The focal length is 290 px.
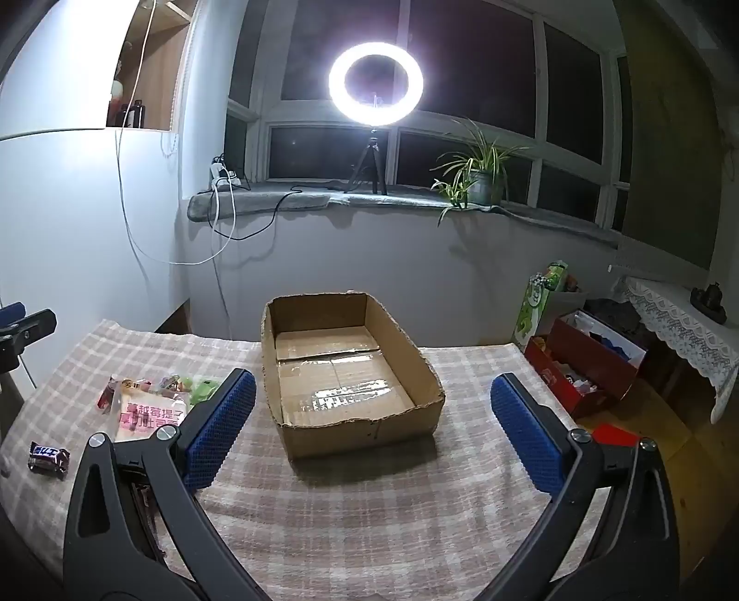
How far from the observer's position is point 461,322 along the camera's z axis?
33.72 inches

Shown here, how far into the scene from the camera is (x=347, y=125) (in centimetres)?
125.0

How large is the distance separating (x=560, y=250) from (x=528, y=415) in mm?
923

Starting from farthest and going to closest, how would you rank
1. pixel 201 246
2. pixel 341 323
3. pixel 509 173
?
pixel 509 173 → pixel 201 246 → pixel 341 323

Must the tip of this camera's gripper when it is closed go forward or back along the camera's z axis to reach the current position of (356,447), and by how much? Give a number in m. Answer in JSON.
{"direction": "forward", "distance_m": 0.107}

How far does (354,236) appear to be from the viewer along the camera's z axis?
73.2 cm

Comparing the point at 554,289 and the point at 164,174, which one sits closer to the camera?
the point at 164,174

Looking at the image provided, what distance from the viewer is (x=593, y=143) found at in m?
1.265

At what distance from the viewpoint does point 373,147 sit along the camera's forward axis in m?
0.713

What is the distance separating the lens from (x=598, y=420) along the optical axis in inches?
21.07

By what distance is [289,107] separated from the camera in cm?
116.3

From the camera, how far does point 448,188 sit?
642 mm

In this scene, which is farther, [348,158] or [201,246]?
[348,158]

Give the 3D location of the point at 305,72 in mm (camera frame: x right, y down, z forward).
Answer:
(-332, -1114, 1105)

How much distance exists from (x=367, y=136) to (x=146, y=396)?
142.1 centimetres

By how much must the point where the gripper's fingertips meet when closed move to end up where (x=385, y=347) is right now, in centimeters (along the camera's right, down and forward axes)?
(1.9, 4.2, 26.5)

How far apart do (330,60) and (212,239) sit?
112.7 centimetres

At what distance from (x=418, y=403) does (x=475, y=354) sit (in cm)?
16.3

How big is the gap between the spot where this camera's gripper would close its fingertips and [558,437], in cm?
8.6

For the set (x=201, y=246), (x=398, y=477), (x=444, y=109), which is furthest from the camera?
(x=444, y=109)

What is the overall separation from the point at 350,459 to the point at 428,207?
631 millimetres

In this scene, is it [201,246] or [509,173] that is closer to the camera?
[201,246]

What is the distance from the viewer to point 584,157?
1.309 meters

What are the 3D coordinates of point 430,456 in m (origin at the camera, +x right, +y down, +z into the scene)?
(0.060, 0.165, 0.248)

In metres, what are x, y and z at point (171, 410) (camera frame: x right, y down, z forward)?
(-0.192, 0.114, 0.206)

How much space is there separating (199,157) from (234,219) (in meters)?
0.284

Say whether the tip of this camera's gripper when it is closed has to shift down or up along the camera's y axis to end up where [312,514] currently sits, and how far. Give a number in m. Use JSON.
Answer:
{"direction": "down", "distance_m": 0.148}
